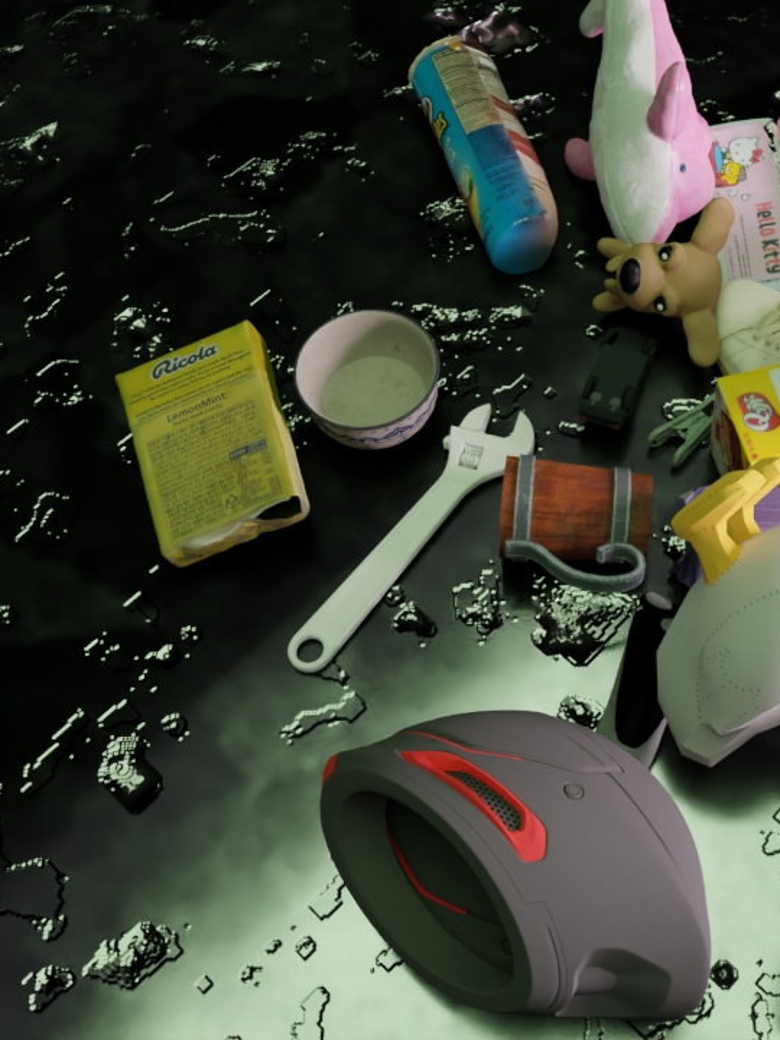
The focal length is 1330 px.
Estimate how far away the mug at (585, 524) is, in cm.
99.6
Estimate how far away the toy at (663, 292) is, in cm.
109.0
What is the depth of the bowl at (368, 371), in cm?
107.3
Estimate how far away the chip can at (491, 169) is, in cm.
118.2
